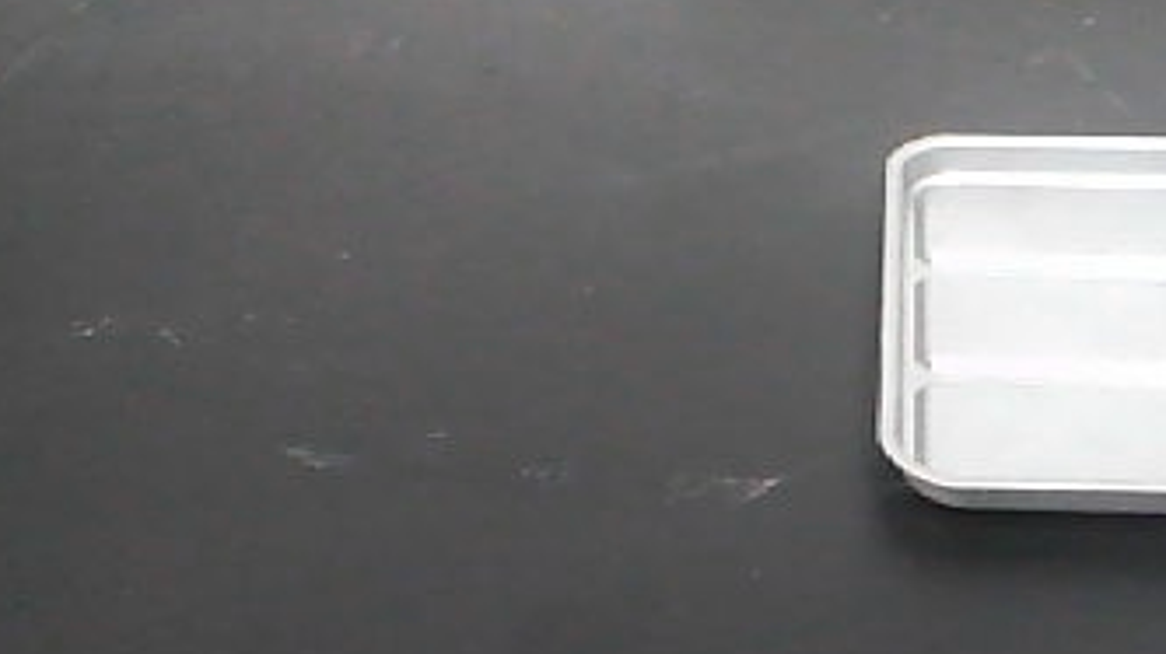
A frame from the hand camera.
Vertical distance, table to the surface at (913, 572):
0 cm
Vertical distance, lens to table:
23 cm
